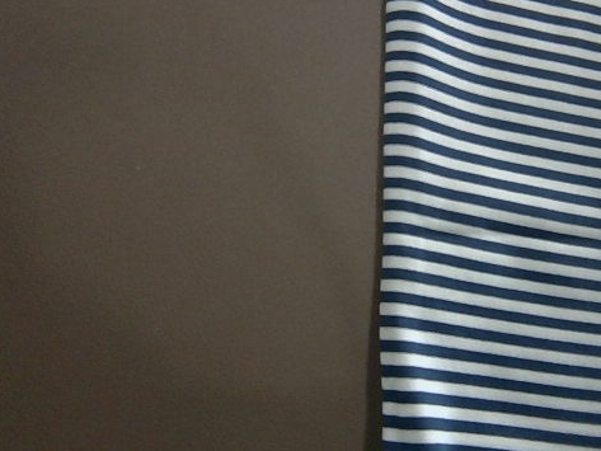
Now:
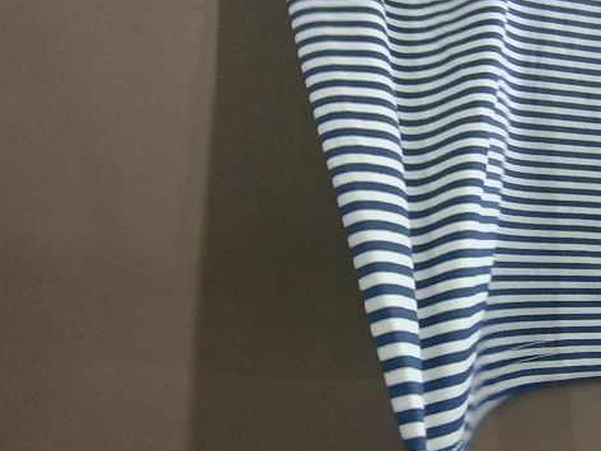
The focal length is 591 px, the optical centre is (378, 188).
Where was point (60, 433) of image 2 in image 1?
out of view
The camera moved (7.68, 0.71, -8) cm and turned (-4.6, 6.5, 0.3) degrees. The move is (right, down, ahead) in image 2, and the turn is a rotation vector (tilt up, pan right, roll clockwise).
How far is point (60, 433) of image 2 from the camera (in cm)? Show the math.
Match in image 1: out of view, so can't triangulate
Depth by eye: about 23.0 cm
